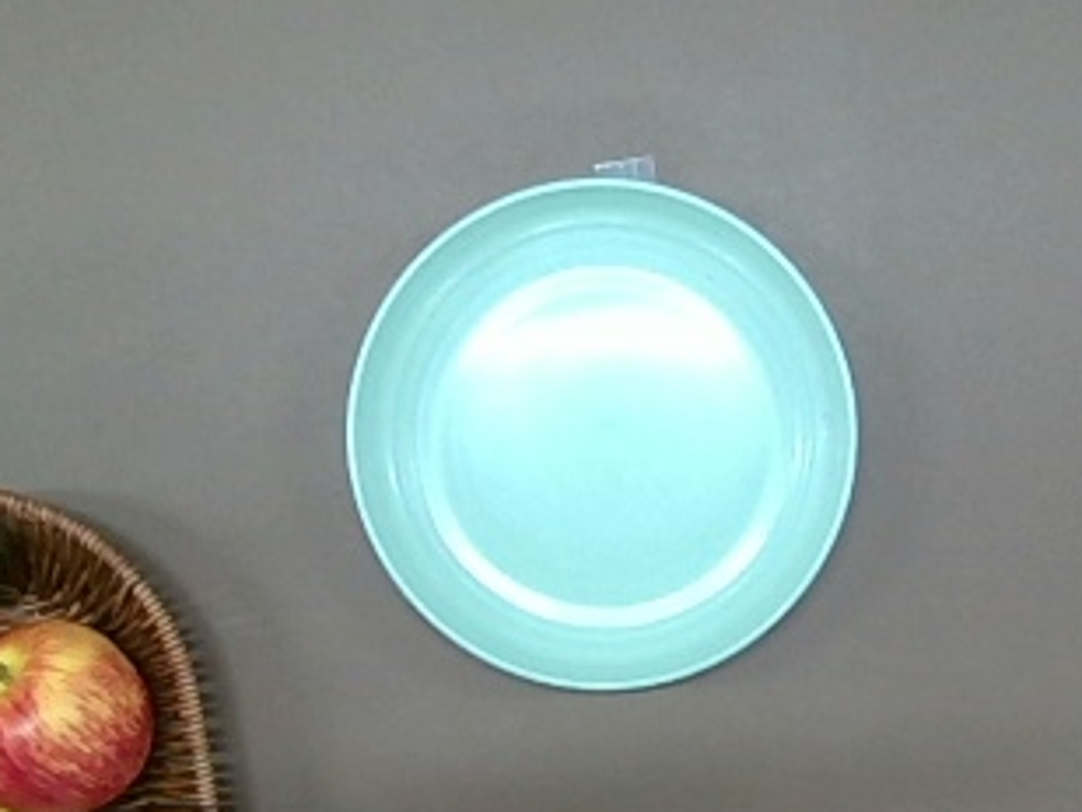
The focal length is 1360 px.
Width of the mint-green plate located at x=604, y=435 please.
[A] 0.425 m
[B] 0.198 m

[B] 0.198 m

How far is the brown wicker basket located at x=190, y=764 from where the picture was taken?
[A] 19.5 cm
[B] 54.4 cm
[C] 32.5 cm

[B] 54.4 cm

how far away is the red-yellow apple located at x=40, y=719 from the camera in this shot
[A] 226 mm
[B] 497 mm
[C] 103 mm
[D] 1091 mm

[B] 497 mm

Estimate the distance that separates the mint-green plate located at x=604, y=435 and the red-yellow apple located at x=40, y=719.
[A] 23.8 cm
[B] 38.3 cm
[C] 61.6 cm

[A] 23.8 cm

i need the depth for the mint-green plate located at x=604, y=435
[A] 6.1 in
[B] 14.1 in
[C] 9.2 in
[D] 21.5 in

[D] 21.5 in

